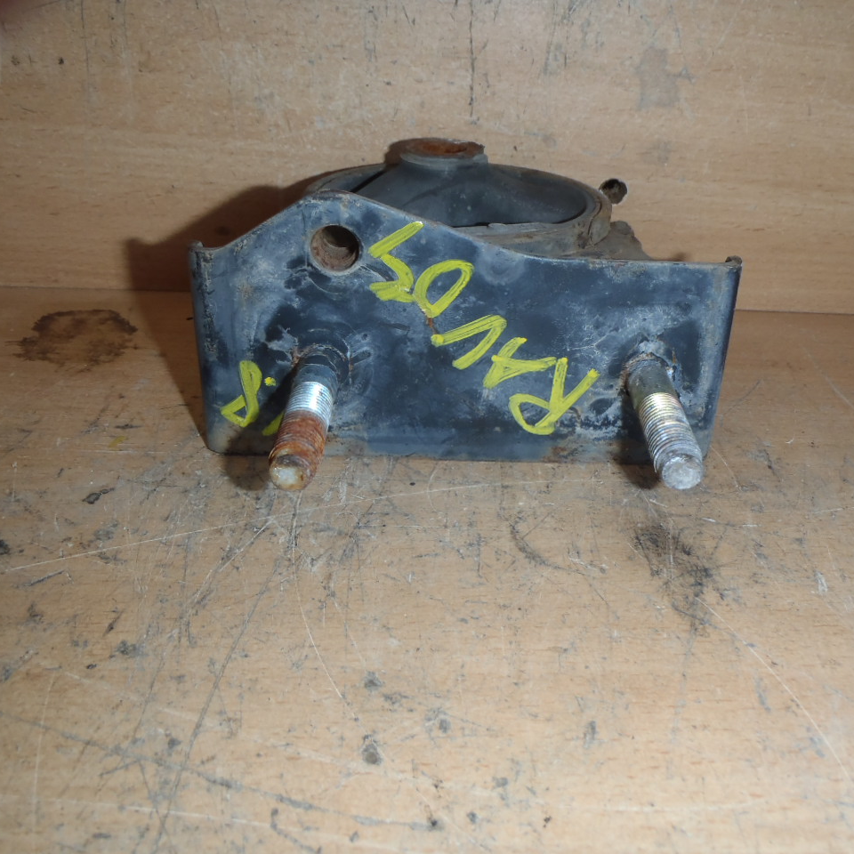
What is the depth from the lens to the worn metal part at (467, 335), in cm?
27.0
